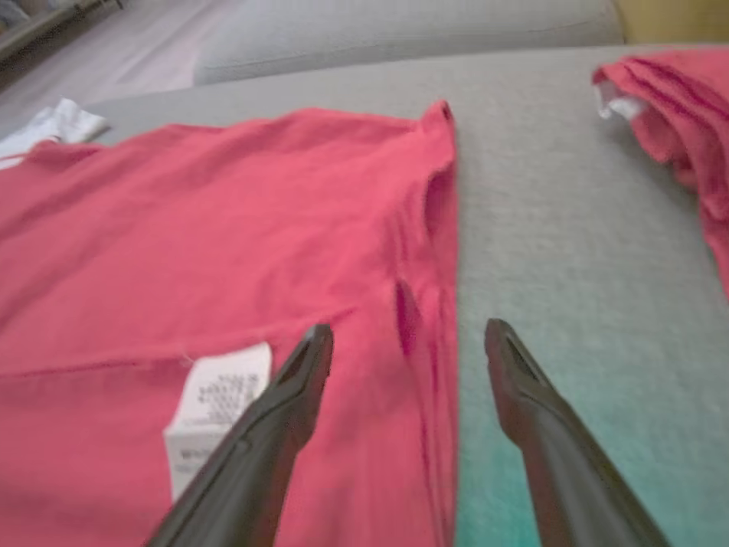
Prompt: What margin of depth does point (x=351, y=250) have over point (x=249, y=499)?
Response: Around 0.095 m deeper.

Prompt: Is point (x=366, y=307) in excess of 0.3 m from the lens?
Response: no

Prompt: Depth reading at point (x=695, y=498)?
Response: I'd say 0.087 m.

